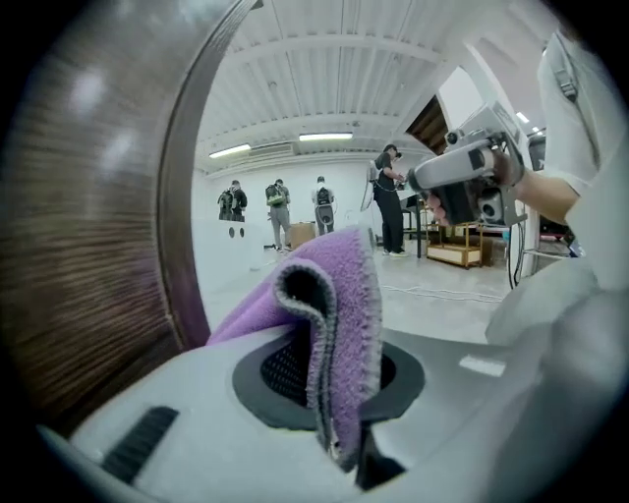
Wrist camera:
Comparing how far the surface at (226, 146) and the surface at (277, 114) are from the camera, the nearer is the surface at (277, 114).
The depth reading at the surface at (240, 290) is 105 centimeters.
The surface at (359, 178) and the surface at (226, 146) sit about 384 centimeters from each other.
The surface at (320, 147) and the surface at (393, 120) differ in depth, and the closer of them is the surface at (393, 120).
